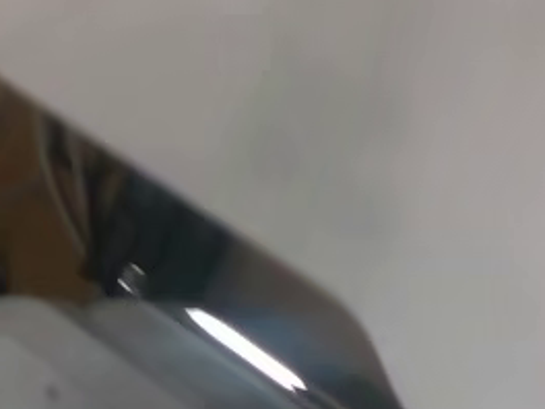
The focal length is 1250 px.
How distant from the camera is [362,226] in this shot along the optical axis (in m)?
0.455

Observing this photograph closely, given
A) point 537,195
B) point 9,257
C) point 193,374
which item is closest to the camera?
point 537,195

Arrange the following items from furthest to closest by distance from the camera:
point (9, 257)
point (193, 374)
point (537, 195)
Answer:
point (9, 257) > point (193, 374) > point (537, 195)

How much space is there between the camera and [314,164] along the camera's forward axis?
0.463m

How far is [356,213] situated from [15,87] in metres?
0.153

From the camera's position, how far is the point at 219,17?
1.575 feet

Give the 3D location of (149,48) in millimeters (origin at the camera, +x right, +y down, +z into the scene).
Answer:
(-47, -60, 489)

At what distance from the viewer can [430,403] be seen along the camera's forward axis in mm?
442

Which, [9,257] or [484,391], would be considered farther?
[9,257]

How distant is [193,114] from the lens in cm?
48.1

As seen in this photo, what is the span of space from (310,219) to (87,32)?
0.392ft

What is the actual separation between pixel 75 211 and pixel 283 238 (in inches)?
46.04

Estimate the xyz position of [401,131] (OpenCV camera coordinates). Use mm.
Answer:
(45, -26, 453)

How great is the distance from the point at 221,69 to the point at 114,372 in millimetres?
428

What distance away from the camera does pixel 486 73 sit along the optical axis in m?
0.445

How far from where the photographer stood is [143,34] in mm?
491

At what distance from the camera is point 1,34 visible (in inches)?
20.18

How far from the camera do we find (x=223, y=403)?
0.904 metres

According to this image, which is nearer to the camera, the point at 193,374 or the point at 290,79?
the point at 290,79

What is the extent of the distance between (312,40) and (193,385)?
489mm

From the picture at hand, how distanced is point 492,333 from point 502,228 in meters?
0.036

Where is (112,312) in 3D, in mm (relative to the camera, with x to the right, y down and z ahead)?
(-128, 87, 1000)

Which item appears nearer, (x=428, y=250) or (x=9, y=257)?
(x=428, y=250)
